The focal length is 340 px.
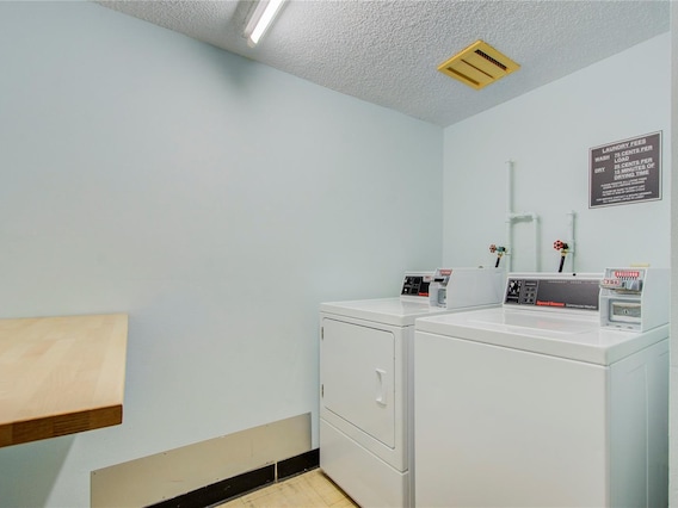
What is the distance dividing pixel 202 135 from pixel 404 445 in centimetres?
182

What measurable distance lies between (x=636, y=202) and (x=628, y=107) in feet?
1.69

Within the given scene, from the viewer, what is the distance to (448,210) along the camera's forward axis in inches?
112

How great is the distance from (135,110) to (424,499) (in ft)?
7.12

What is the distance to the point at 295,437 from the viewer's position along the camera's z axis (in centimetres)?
206

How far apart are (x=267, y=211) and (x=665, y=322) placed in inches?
73.8

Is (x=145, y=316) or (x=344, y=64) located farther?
(x=344, y=64)

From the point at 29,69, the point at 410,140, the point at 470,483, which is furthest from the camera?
the point at 410,140

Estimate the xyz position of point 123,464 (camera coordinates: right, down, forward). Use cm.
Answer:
(-99, 97, 159)

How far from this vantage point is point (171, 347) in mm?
1720

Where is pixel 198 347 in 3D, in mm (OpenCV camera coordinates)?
(-728, 487, 1790)

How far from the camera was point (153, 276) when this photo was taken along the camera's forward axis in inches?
66.4

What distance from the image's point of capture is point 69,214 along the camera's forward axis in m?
1.52

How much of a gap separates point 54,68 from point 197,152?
64 cm

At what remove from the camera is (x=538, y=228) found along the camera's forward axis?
2.25 m

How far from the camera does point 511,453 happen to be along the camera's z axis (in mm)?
1085

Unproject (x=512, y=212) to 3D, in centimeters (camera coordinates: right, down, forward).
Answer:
(121, -29, 238)

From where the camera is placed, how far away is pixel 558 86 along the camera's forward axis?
6.99 feet

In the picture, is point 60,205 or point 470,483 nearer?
point 470,483

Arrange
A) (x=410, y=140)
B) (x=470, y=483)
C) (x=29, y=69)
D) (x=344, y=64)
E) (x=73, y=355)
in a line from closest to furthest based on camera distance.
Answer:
(x=73, y=355), (x=470, y=483), (x=29, y=69), (x=344, y=64), (x=410, y=140)

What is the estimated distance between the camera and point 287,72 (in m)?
2.10

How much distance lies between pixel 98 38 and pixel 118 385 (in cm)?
166
